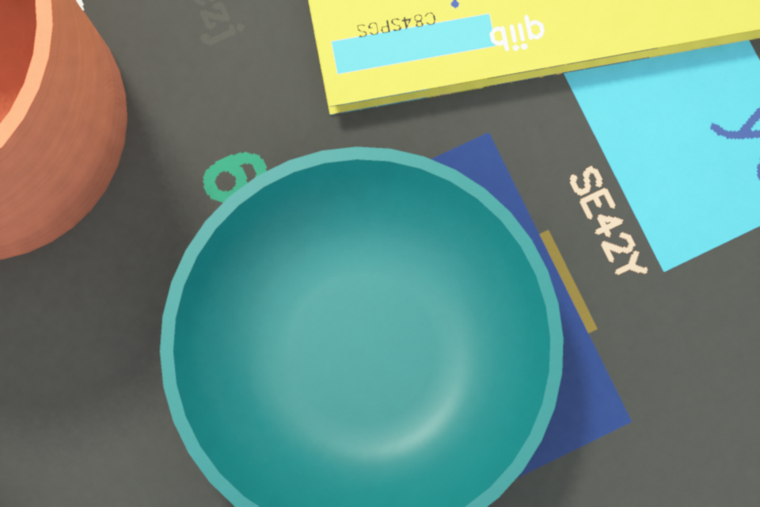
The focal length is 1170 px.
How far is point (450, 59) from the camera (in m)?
0.296
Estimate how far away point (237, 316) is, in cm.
28.8
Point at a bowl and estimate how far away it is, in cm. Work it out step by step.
Location: (361, 337)
Endpoints: (161, 326), (560, 326)
Size in the image = 560 - 161 = 399 px
Real size ≈ 9.2 cm
Depth = focal length · real size / size in the image = 1170 · 9.2 / 399 = 27.0 cm
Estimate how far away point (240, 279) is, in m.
0.287
